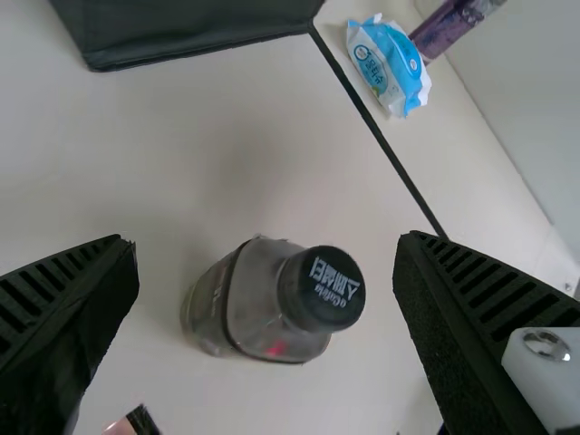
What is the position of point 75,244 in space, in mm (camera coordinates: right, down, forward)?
(-156, 23, 256)

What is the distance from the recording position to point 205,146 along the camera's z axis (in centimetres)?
33.4

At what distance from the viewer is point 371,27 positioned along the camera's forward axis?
47.3 centimetres

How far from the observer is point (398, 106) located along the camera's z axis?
1.601ft

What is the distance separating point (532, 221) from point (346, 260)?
0.609m

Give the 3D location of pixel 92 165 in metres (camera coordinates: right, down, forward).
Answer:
(-0.156, -0.037, 0.278)

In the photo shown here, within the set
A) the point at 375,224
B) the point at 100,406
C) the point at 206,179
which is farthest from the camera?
the point at 375,224

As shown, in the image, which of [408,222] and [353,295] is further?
[408,222]

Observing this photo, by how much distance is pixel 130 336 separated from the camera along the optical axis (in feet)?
0.839

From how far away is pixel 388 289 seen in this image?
1.304 feet

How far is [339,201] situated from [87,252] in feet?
1.055

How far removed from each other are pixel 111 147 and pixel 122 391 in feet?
0.612

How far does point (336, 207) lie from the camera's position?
396 millimetres

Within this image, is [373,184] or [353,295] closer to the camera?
[353,295]

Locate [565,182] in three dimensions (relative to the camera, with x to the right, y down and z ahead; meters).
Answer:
(0.493, -0.053, 0.627)

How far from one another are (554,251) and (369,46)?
50.0 centimetres

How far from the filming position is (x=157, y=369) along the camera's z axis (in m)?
0.258

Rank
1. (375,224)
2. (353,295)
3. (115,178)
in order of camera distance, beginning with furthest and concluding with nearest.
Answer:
1. (375,224)
2. (115,178)
3. (353,295)

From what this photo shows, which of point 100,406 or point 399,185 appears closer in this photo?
point 100,406

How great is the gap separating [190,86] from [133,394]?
0.271m

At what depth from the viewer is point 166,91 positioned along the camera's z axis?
331 mm

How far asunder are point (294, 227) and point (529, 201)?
52.2 centimetres

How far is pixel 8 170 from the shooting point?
0.813 feet
